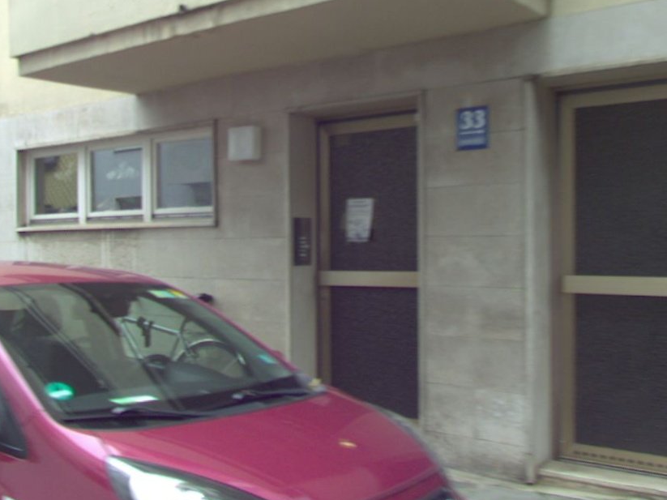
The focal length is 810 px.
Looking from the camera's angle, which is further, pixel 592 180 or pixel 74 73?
pixel 74 73

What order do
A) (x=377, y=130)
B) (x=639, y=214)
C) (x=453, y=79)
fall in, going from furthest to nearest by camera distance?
(x=377, y=130)
(x=453, y=79)
(x=639, y=214)

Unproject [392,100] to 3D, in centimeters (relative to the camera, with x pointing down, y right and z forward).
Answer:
(-98, 38, 553)

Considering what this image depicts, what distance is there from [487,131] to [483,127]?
67 mm

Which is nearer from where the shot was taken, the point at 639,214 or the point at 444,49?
the point at 639,214

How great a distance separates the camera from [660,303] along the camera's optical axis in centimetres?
470

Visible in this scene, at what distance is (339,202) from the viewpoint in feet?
19.2

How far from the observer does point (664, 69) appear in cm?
467

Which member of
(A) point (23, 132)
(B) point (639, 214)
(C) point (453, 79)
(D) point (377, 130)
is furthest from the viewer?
(A) point (23, 132)

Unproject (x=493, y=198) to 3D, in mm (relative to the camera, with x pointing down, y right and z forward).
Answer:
(-298, 934, 4931)

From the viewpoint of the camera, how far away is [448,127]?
5067mm

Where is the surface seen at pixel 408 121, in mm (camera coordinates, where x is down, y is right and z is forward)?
(-842, 491, 5529)

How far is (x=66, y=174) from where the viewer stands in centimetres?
871

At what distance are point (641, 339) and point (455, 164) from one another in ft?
4.68

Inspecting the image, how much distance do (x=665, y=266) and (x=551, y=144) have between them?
3.03ft

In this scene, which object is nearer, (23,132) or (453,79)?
(453,79)

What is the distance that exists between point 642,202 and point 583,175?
410 mm

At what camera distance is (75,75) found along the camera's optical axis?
18.8ft

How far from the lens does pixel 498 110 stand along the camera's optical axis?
4.90 m

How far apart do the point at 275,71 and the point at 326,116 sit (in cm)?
49

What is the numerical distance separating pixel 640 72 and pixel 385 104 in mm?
1598

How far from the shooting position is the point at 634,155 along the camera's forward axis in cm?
478

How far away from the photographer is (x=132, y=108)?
6.64 metres
